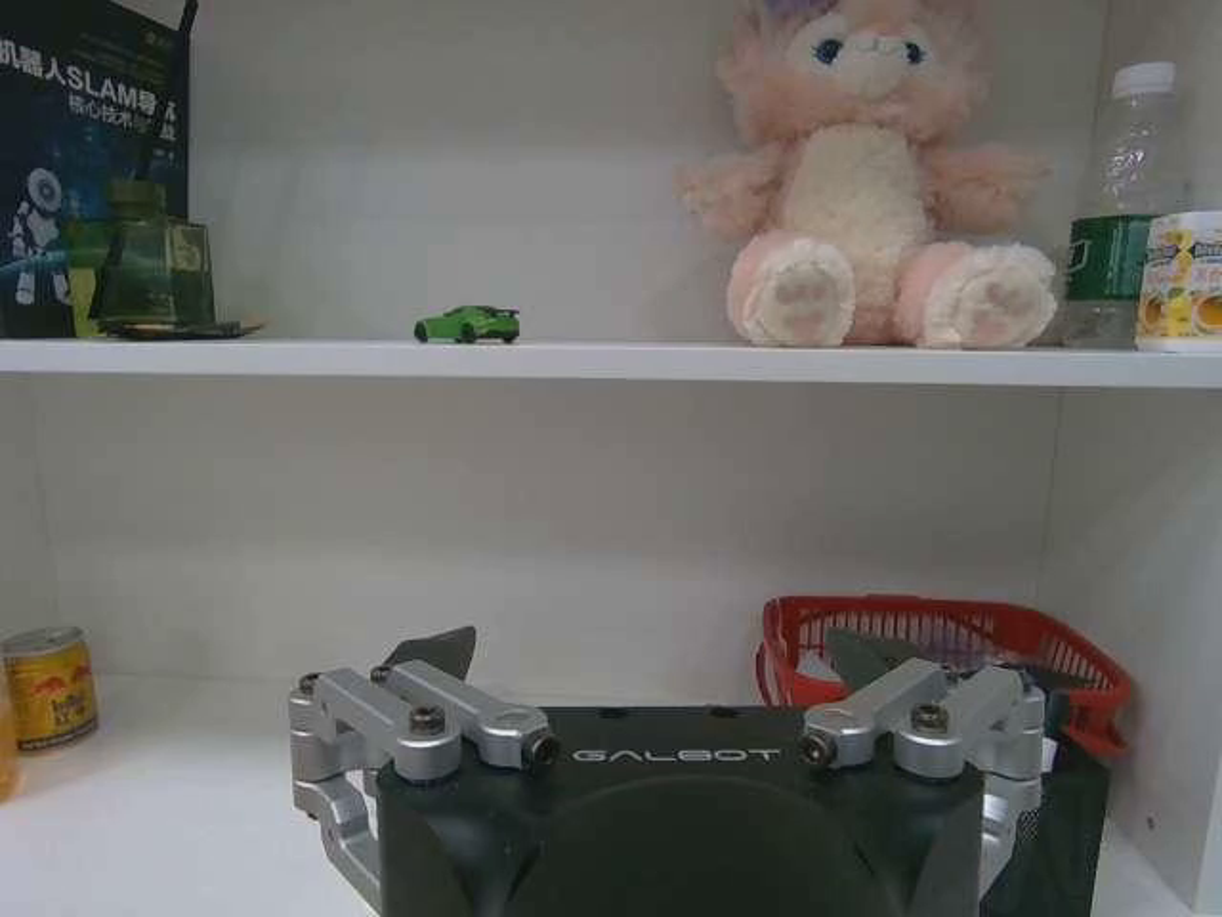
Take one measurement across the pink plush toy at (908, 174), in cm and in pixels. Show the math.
Actual size: about 24.0 cm
Edges: (682, 174), (1039, 174)
Size in pixels = 1039 - 682 = 357 px
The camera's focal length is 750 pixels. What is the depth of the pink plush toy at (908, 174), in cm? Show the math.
Distance = focal length * actual size / size in pixels = 750 * 24.0 / 357 = 50.4 cm
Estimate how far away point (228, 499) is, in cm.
72.7
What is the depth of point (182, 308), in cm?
57.0
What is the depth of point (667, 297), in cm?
65.5
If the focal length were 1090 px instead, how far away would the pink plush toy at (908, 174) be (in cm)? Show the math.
Distance = focal length * actual size / size in pixels = 1090 * 24.0 / 357 = 73.3 cm
